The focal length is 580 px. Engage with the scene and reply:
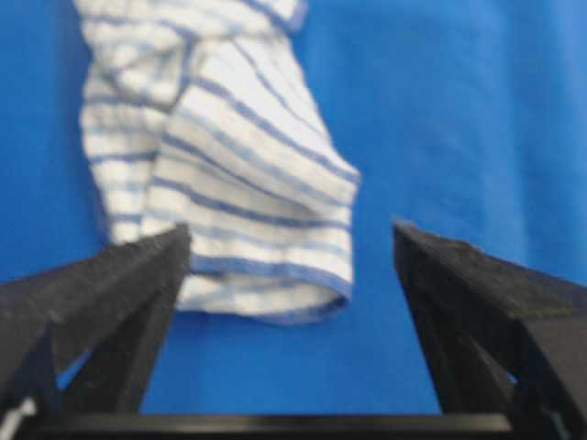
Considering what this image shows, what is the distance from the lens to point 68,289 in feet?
0.351

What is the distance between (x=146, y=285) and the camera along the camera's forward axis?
0.130 metres

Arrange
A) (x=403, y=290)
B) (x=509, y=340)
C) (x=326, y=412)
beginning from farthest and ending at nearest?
(x=326, y=412) → (x=403, y=290) → (x=509, y=340)

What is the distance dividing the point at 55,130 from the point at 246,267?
0.123 m

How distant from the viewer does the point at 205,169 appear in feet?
0.811

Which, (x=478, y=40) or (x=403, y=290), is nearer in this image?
(x=403, y=290)

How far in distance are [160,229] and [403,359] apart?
0.373 ft

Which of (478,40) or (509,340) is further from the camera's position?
(478,40)

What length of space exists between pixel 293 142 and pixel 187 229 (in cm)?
9.9

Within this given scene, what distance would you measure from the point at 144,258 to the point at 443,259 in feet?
0.213

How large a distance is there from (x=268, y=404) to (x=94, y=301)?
0.480 feet

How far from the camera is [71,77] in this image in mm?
297

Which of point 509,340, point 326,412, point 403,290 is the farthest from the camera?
point 326,412

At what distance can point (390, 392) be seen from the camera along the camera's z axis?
0.237 meters

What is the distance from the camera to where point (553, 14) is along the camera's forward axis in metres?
0.321

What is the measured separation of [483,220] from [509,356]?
0.186m

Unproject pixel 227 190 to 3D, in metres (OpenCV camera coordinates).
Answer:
(-0.024, -0.011, 0.248)

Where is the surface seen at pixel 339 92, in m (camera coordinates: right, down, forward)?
(0.028, -0.062, 0.292)

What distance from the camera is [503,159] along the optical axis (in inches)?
11.08

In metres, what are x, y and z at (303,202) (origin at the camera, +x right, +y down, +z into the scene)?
(0.008, -0.006, 0.246)

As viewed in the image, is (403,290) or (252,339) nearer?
(403,290)

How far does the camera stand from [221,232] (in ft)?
0.798

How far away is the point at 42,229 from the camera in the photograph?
10.29 inches
